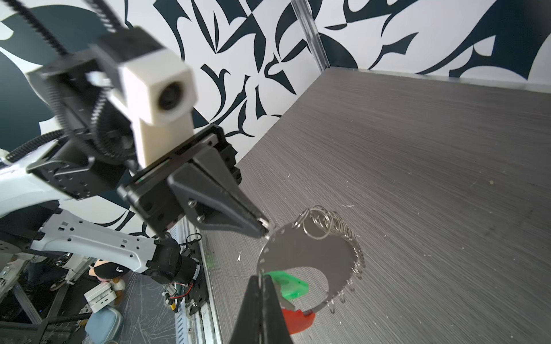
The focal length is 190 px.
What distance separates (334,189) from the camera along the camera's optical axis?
17.22 inches

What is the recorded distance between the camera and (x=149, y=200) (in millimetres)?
143

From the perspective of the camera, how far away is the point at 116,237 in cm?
41.5

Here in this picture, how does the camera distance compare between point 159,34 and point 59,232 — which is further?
point 159,34

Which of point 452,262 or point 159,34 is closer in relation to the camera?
point 452,262

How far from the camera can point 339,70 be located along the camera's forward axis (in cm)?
67.4

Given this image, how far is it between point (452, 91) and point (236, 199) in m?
0.52

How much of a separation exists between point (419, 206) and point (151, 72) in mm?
406

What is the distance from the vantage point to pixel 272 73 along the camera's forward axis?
2.360ft

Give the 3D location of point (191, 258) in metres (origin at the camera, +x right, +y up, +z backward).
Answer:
(-0.201, -0.222, -0.542)

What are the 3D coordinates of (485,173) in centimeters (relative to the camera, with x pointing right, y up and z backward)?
(34.6, 0.2, -29.9)

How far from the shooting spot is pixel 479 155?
316mm

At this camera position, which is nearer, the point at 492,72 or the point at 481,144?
the point at 481,144

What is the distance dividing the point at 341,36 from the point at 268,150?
411 mm

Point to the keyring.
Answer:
(301, 250)

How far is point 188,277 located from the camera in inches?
20.12

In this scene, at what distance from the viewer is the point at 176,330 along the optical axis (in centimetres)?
47.7

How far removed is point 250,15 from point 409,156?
594 millimetres
